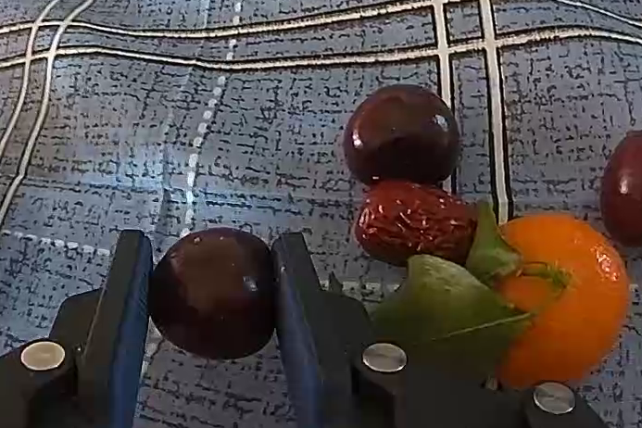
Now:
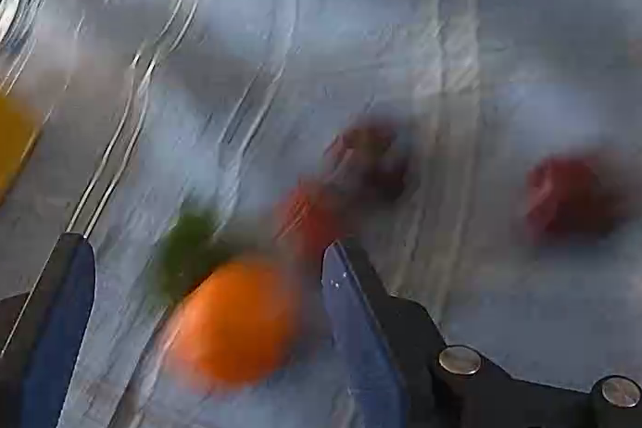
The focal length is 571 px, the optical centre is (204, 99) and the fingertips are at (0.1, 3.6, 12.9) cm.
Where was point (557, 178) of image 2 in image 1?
out of view
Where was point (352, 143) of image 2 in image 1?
[386, 114]
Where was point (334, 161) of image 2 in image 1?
[370, 129]
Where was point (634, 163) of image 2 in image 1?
out of view
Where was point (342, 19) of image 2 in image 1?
out of view
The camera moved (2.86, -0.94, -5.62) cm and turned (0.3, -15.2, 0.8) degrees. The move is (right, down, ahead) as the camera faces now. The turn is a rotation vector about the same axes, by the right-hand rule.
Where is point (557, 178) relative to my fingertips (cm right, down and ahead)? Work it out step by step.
Same point in image 1: out of view, so can't triangulate
Depth ≈ 12.6 cm
Right of the camera ≈ 9.1 cm
Down from the camera ≈ 2.0 cm
Offset = (right, down, depth) - fingertips = (9.1, 2.0, 12.6) - (0.1, 3.6, 12.9) = (9.0, -1.6, -0.3) cm
If I closed now, would that point be between the fingertips? no
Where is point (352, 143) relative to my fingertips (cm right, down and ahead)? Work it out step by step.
Same point in image 1: (386, 114)
Lens distortion: small
Without the rotation = (386, 114) rotated by (-0.3, 15.2, -0.8) degrees = (573, 115)
Parallax in x = 573 - 352 = 221 px
Pixels from centre = 573 - 204 = 369 px
Depth = (focal length · move right - pixels from centre · move ahead) / parallax = (571 · 2.86 - 369 · (-5.62)) / 221 = (1633.06 - (-2073.78)) / 221 = 3706.84 / 221 = 16.8 cm
Right of the camera = (x - centre x) · depth / focal length = (352 - 204) · 16.8 / 571 = 4.4 cm
Down from the camera = (y - centre y) · depth / focal length = (143 - 99) · 16.8 / 571 = 1.3 cm
Offset = (right, down, depth) - fingertips = (4.4, 1.3, 16.8) - (0.1, 3.6, 12.9) = (4.3, -2.3, 3.9) cm
If I closed now, would that point be between the fingertips? no
